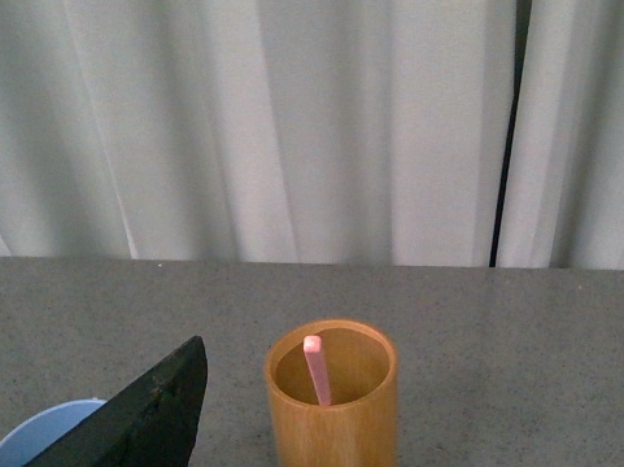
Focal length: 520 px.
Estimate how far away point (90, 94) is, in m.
0.55
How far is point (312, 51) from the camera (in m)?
0.52
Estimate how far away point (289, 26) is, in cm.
50.3
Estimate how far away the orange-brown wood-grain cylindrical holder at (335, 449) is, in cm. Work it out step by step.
Physical size ≈ 7.5 cm
Edges: (274, 430), (396, 430)
Size in pixels = 396 − 274 = 122 px
Depth = focal length × physical size / size in pixels = 520 × 7.5 / 122 = 32.0 cm
